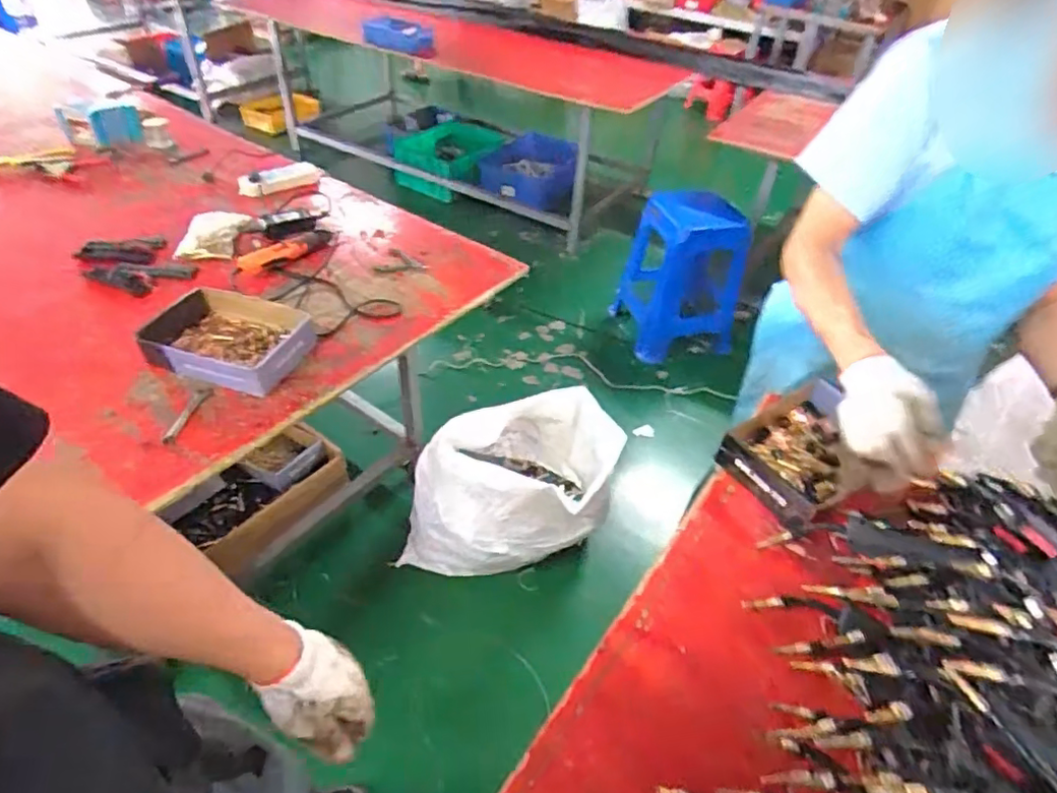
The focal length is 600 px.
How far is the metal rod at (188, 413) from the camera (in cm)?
98.2
